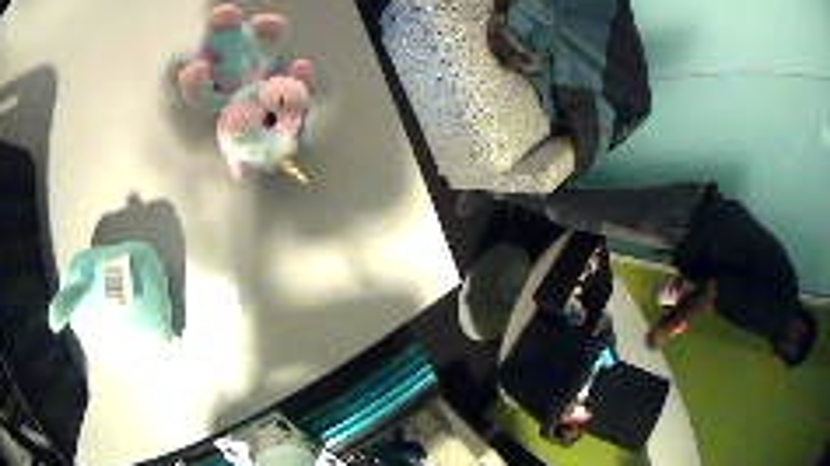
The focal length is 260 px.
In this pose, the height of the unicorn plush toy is 8 cm.
